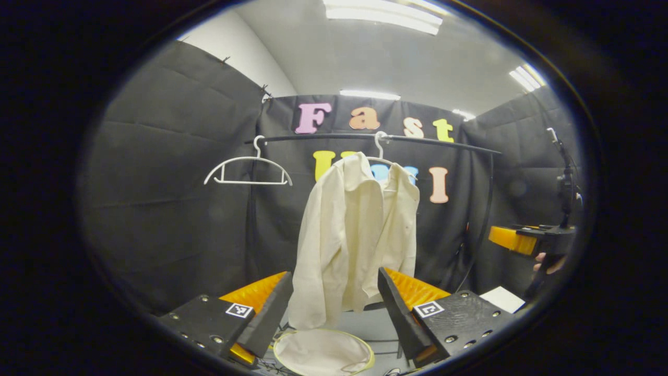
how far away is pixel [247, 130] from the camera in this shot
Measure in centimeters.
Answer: Its depth is about 118.2 centimeters.
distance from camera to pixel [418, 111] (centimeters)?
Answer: Around 114.4 centimeters.
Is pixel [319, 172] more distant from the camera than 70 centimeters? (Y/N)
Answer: Y.
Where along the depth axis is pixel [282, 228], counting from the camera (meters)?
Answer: Around 1.225 meters.
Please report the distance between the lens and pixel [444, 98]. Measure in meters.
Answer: Its depth is about 2.008 meters.
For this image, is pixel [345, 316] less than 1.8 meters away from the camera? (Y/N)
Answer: Y.
